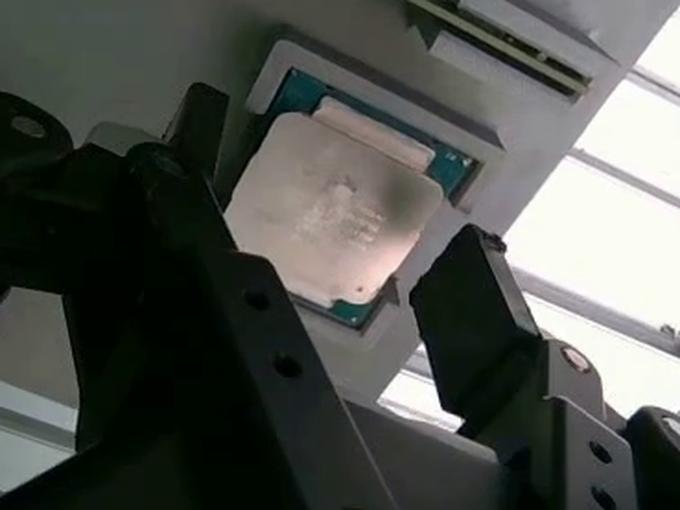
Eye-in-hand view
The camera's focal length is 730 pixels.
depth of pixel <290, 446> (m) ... 0.067
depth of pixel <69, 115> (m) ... 0.168
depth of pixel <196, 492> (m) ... 0.070
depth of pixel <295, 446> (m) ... 0.068
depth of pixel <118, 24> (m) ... 0.158
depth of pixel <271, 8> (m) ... 0.157
